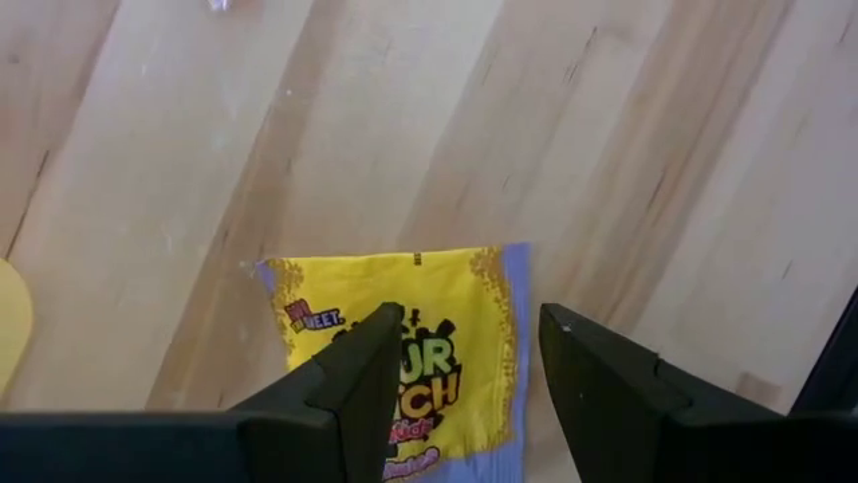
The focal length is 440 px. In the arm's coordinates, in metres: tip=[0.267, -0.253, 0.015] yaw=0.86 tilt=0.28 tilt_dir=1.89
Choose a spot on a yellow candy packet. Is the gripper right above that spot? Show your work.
Yellow candy packet: pixel (460, 289)
Where the gripper would land: (463, 309)
Offset right in the picture ≈ -0.001 m
Offset up in the picture ≈ 0.006 m
Picture right, in the arm's axes = (cos(yaw), sin(yaw)) = (cos(0.86), sin(0.86)) = (0.652, 0.758)
Picture up, in the arm's axes = (-sin(yaw), cos(yaw)) = (-0.758, 0.652)
Move = offset right * picture right + offset up * picture up = -0.001 * (0.652, 0.758) + 0.006 * (-0.758, 0.652) = (-0.005, 0.003) m
Target = tip + move = (0.267, -0.253) + (-0.005, 0.003) = (0.262, -0.250) m
Distance to move = sqrt((-0.005)^2 + 0.003^2) = 0.006 m
Lined up (within 0.02 m)? 0.006 < 0.02, so yes
